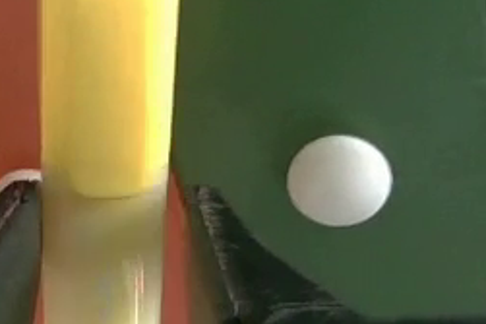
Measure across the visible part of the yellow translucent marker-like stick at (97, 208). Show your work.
True span ≈ 2.3 cm
Endpoints: (43, 208), (163, 208)
Apparent span = 163 − 43 = 120 px
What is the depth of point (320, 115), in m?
0.165
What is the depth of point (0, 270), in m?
0.113
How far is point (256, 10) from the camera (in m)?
0.158
